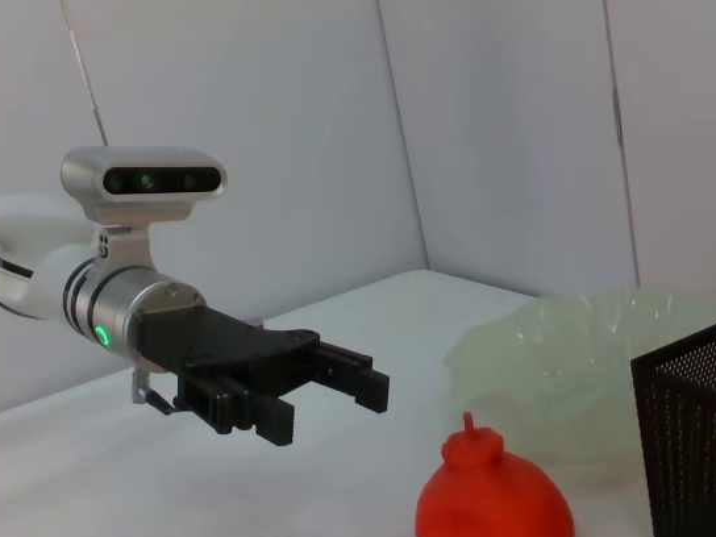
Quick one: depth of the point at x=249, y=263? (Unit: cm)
96.4 cm.

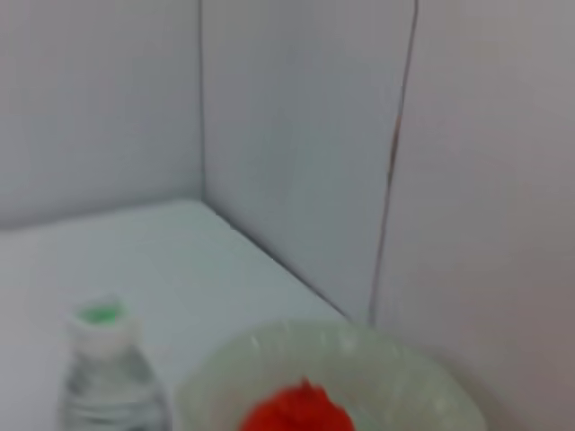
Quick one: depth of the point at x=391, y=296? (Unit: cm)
51.0 cm.

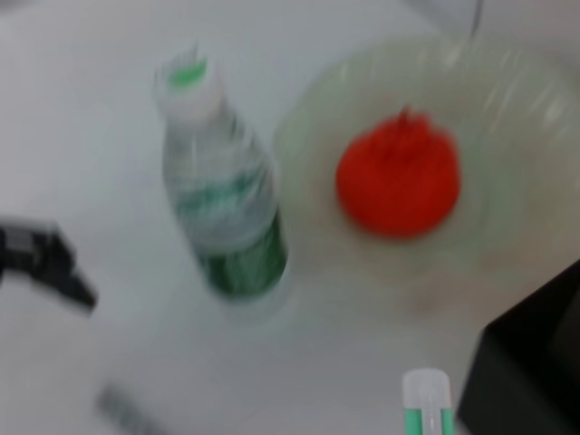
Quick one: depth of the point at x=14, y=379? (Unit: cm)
37.1 cm.

